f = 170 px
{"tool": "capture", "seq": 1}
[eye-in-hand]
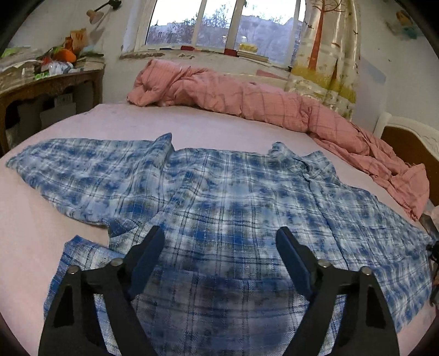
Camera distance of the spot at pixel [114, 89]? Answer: about 0.956m
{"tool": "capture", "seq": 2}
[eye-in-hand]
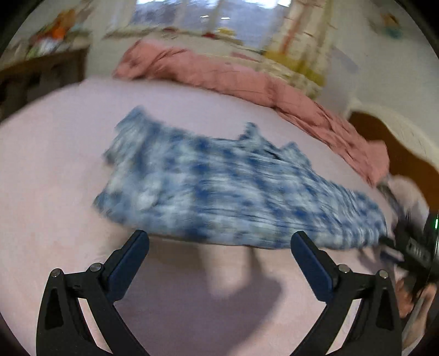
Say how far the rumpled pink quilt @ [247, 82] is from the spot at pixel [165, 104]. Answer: about 0.596m
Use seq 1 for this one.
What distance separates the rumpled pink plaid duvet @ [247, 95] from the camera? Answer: about 0.691m
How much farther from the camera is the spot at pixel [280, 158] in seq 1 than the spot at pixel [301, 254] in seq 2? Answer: 0.269m
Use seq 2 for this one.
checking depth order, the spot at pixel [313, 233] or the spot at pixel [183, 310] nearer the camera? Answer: the spot at pixel [183, 310]
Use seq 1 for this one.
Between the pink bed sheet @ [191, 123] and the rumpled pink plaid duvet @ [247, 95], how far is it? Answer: about 0.344m
